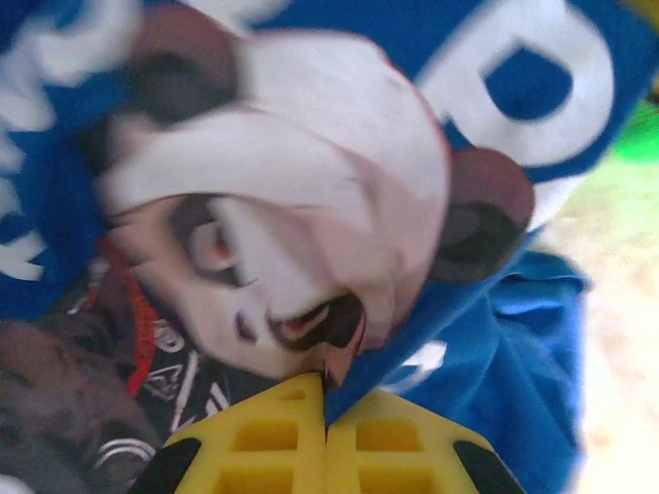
### In this photo, does the surface at <295, 397> lie less than 0.2 m from the point the shot was taken from?
Yes.

### From the camera's point of view, is the surface at <309, 320> or the surface at <597, 293> farther away?
The surface at <597, 293>.

### Please determine how far apart the surface at <309, 320> and the surface at <597, 293> are. [metres] A rough figure will do.
0.28 m.

